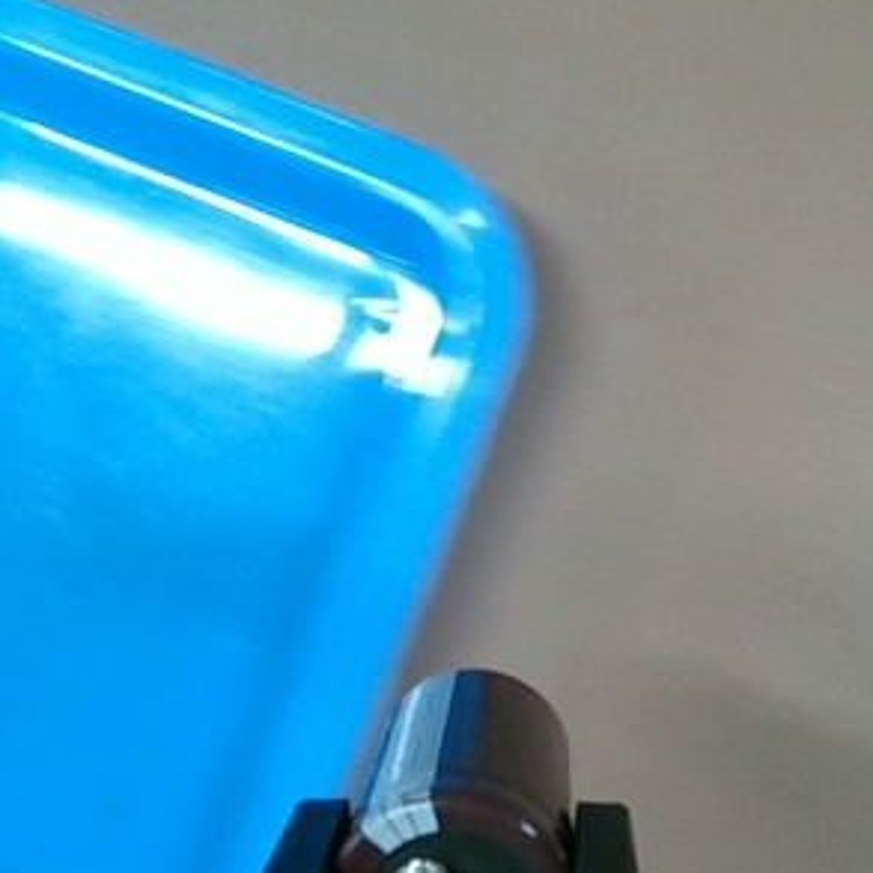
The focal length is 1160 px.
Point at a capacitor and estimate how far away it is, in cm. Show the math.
Position in the image: (460, 844)
Opposite edges: (344, 844), (567, 844)
Span in the image = 567 − 344 = 223 px
True span ≈ 2.7 cm
Depth = focal length × true span ÷ span in the image = 1160 × 2.7 ÷ 223 = 14.0 cm
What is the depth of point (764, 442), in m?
0.295
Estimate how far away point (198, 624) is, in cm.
30.3
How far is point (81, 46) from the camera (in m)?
0.270
